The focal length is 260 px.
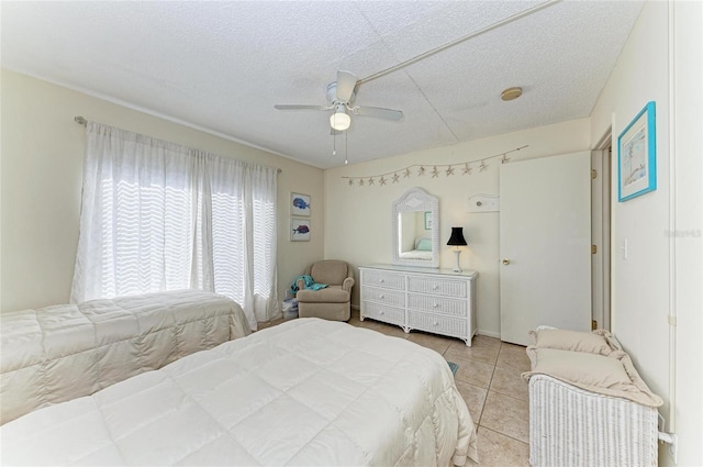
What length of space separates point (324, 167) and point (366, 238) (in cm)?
152

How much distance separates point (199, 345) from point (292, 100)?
234cm

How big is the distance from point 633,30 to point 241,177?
145 inches

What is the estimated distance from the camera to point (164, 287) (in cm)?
274

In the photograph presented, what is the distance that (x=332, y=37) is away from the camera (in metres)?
1.62

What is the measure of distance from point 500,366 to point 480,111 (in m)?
2.53

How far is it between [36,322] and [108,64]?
190cm

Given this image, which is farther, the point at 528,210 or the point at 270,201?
the point at 270,201

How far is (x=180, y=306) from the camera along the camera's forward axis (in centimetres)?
223

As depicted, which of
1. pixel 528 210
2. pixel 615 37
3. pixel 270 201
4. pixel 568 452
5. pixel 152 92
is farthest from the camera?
pixel 270 201

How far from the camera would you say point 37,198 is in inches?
83.3

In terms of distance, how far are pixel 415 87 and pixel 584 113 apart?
1.89 meters

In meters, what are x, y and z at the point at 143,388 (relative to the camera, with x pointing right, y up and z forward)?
(-0.88, -0.65, 1.08)

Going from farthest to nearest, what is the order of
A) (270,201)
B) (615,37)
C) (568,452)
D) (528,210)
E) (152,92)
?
(270,201), (528,210), (152,92), (615,37), (568,452)

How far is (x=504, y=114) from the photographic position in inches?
105

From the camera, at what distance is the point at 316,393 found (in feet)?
3.50

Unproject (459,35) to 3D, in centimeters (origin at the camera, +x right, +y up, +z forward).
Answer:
(67, 123, 160)

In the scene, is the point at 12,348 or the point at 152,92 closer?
the point at 12,348

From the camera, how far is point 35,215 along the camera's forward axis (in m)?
2.10

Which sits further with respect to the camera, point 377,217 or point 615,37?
point 377,217

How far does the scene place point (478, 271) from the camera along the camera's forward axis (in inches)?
131

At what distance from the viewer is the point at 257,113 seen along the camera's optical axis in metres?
2.67

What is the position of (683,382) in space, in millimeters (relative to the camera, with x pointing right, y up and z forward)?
(1318, -593, 1023)
